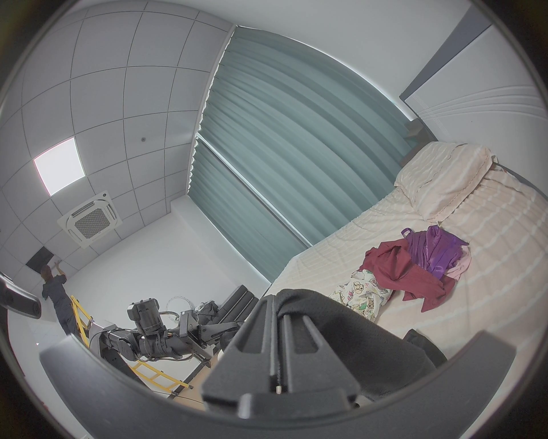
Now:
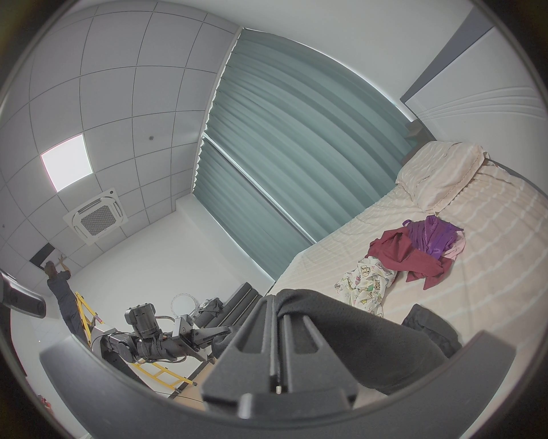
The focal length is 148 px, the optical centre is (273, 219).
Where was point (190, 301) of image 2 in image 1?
[186, 303]
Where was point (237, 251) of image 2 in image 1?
[233, 254]
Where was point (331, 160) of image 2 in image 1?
[327, 161]
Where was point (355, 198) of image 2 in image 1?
[352, 201]
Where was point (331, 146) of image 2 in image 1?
[327, 147]
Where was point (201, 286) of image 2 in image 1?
[196, 289]
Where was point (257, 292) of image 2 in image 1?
[253, 295]
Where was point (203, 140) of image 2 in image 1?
[197, 140]
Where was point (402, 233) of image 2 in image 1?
[401, 246]
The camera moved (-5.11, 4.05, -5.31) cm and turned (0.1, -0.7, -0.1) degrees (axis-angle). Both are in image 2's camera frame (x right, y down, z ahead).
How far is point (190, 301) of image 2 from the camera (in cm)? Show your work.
In image 1: (186, 303)
Lens distortion: too large to triangulate
Depth by eye ≈ 238.5 cm
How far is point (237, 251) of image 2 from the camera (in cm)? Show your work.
In image 1: (233, 254)
Lens distortion: small
With the camera's turn undone = (233, 254) rotated by (-0.1, 0.7, 0.1) degrees = (235, 254)
Shift in y = 254 − 251 = 3 px, too small to triangulate
Depth by eye ≈ 311.8 cm
